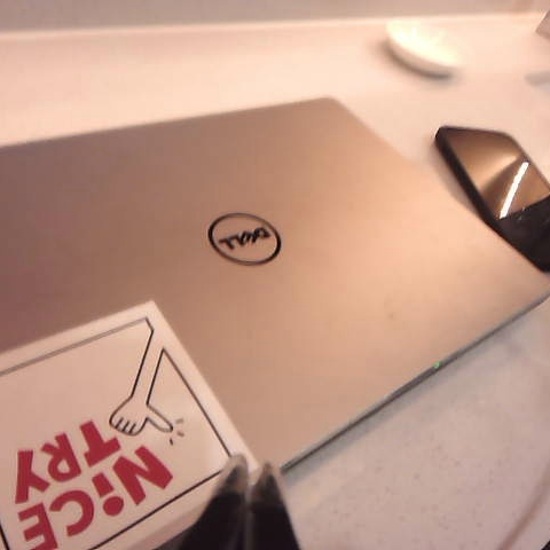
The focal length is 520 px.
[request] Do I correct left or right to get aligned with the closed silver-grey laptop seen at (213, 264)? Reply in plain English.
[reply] The closed silver-grey laptop seen at (213, 264)? left.
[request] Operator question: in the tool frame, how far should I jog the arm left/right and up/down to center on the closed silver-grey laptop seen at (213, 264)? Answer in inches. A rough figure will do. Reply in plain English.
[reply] The sideways and vertical offset from the gripper's axis to the closed silver-grey laptop seen at (213, 264) is 1 inch left and 2 inches down.
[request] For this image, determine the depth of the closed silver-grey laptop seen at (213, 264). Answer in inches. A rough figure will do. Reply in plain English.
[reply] The camera is 10 inches from the closed silver-grey laptop seen at (213, 264).
